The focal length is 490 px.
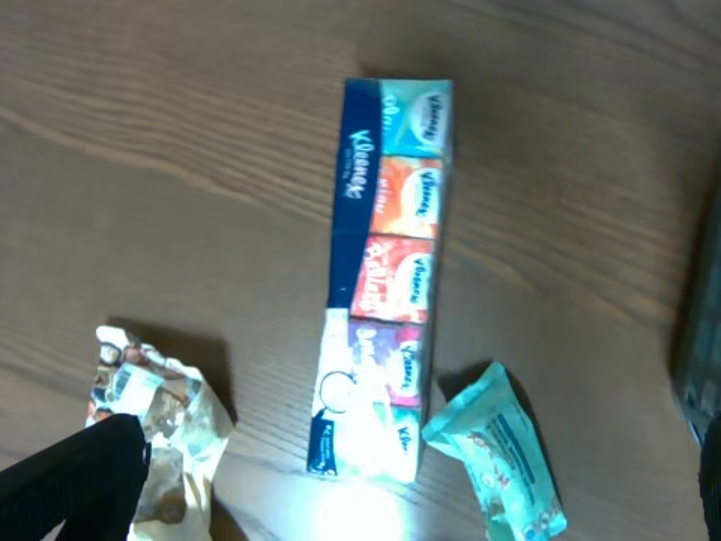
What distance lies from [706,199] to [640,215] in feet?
0.163

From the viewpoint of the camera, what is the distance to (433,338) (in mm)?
371

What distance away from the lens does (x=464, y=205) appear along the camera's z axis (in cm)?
37.3

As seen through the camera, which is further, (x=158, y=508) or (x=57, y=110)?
(x=57, y=110)

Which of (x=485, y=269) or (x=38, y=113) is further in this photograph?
(x=38, y=113)

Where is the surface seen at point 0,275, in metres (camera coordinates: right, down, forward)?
(-0.301, 0.004, 0.416)

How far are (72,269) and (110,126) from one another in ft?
0.401

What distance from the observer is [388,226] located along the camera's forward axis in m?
0.320

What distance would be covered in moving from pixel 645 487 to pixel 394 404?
20.5 centimetres

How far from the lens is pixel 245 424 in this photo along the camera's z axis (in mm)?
387

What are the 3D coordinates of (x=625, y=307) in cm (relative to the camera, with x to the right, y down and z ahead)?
(19.8, 2.7, 35.6)

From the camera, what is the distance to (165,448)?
1.177 feet

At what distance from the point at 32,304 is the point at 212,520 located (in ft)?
0.760

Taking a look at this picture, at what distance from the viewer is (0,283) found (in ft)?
1.363

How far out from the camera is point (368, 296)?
31.8 centimetres

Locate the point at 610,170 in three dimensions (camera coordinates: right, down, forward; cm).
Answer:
(19.0, -7.6, 36.1)

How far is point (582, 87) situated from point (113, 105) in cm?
37.7

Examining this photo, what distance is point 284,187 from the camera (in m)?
0.390

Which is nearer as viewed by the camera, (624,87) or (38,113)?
(624,87)

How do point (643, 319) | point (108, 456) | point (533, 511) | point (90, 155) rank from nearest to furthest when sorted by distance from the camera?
point (108, 456) < point (533, 511) < point (643, 319) < point (90, 155)

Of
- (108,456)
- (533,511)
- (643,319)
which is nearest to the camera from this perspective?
(108,456)

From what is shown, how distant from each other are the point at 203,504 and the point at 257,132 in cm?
29.3

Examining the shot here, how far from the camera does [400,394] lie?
1.034 feet
